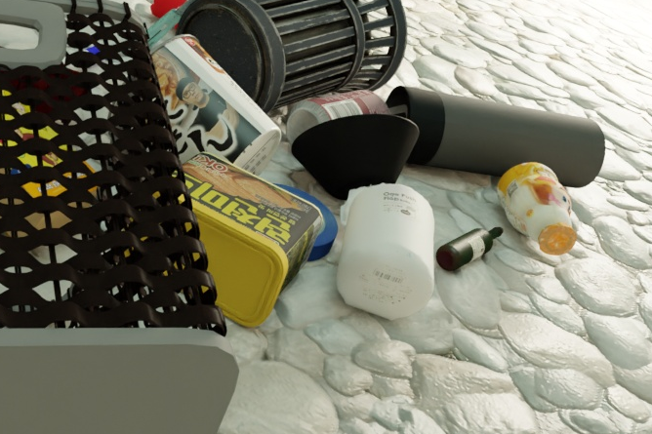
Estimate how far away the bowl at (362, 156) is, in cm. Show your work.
Edges: (302, 166), (418, 127)
Physical size ~ 11.8 cm
Apparent size = sqrt((418 - 302)**2 + (166 - 127)**2) = 122 px
Focal length ~ 900 px
Depth = focal length * physical size / apparent size = 900 * 11.8 / 122 = 87.0 cm
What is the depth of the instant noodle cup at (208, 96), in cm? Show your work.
Edges: (152, 51), (263, 170)
Physical size ~ 14.9 cm
Apparent size = sqrt((263 - 152)**2 + (170 - 51)**2) = 163 px
Depth = focal length * physical size / apparent size = 900 * 14.9 / 163 = 82.3 cm
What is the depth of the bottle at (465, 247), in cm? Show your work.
Edges: (436, 263), (502, 228)
Physical size ~ 7.0 cm
Apparent size = sqrt((502 - 436)**2 + (263 - 228)**2) = 75 px
Depth = focal length * physical size / apparent size = 900 * 7.0 / 75 = 84.0 cm
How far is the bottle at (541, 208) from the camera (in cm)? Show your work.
Edges: (518, 164), (560, 254)
Physical size ~ 10.1 cm
Apparent size = sqrt((560 - 518)**2 + (254 - 164)**2) = 99 px
Depth = focal length * physical size / apparent size = 900 * 10.1 / 99 = 91.8 cm
